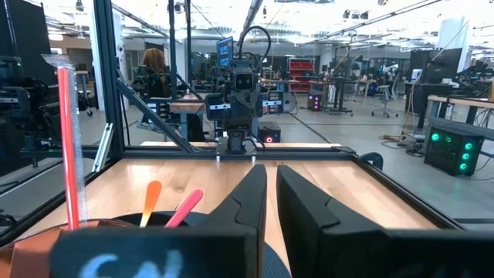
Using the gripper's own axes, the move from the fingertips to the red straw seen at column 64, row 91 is 121 millimeters left, 29 millimeters up and 55 millimeters forward.
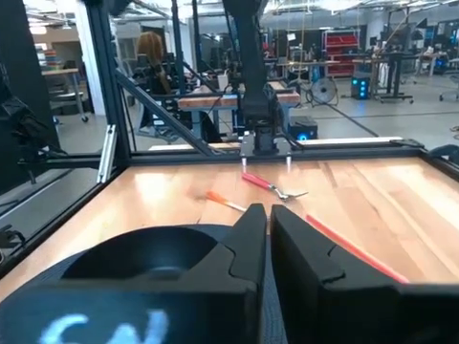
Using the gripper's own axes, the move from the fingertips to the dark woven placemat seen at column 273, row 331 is 23 millimeters right, 197 millimeters down and 130 millimeters forward.
